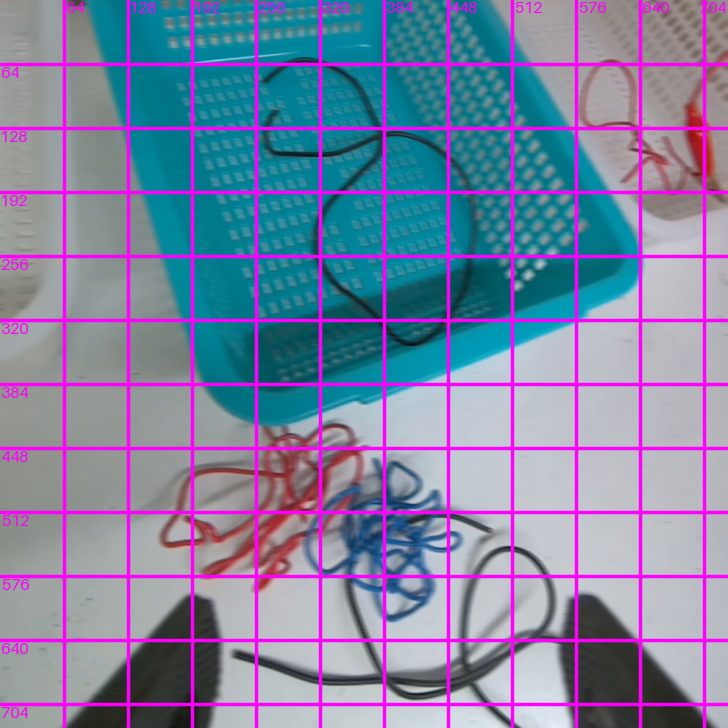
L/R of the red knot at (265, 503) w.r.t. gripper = left
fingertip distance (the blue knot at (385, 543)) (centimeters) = 22.0
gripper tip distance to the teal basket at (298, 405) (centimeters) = 13.4
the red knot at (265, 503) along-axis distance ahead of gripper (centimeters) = 14.4
